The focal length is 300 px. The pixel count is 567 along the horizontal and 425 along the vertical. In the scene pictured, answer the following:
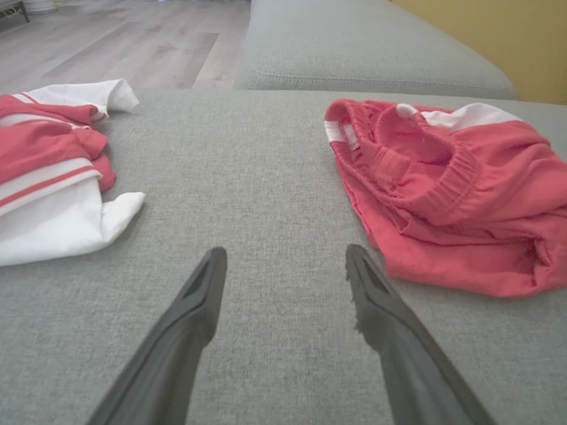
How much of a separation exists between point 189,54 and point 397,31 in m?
1.38

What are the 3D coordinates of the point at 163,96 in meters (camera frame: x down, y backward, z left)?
(-0.134, -0.356, 0.140)

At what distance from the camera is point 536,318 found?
0.500 ft

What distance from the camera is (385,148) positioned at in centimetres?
18.0

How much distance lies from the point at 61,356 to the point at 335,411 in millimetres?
128

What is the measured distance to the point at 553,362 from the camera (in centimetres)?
13.8

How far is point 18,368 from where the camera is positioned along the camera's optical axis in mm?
130

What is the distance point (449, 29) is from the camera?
2.931ft

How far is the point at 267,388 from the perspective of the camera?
129 millimetres

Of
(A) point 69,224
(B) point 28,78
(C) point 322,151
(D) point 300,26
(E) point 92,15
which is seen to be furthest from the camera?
(E) point 92,15

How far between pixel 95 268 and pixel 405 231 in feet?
0.58

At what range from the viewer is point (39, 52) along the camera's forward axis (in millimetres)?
1678

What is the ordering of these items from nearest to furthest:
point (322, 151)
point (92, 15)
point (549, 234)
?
point (549, 234)
point (322, 151)
point (92, 15)

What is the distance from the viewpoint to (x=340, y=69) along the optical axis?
1.808 feet

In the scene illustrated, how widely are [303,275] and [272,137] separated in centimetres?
14.9

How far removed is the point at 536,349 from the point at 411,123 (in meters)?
0.15

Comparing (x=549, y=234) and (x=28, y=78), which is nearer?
(x=549, y=234)

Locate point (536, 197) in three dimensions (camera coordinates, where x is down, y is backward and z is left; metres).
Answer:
(-0.009, -0.160, -0.137)

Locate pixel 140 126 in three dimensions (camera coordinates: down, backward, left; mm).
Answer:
(-82, -292, 136)

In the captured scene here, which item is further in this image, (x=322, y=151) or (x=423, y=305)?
(x=322, y=151)

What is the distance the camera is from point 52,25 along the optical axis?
2148 millimetres

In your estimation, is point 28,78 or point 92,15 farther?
point 92,15

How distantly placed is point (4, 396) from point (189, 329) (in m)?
0.12
